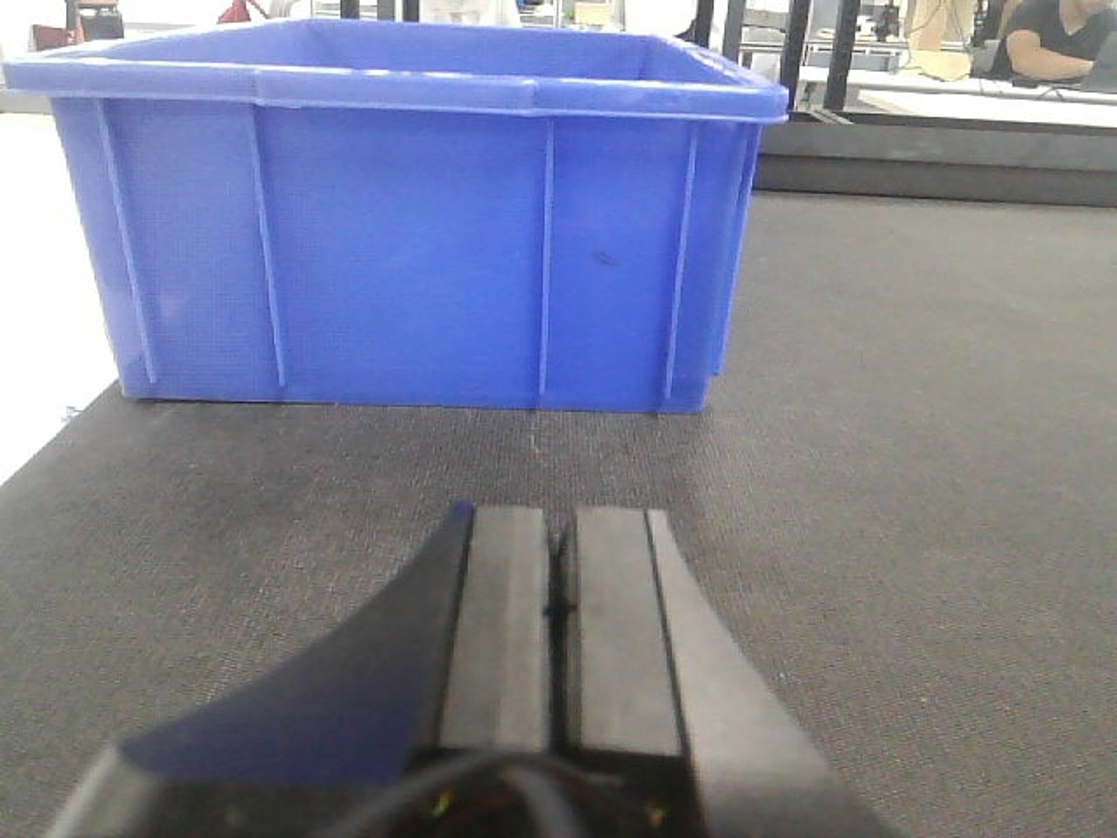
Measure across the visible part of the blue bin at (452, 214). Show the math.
Actual size ≈ 32.3 cm
Edges: (79, 205), (744, 222)
Apparent size = √((744 - 79)² + (222 - 205)²) = 665 px
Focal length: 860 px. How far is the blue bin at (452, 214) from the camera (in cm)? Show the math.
Distance from the camera = focal length · actual size / apparent size = 860 · 32.3 / 665 = 41.8 cm
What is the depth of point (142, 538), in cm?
35.2
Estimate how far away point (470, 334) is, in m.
0.45
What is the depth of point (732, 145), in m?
0.41
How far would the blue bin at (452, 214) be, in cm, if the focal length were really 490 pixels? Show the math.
Distance from the camera = focal length · actual size / apparent size = 490 · 32.3 / 665 = 23.8 cm
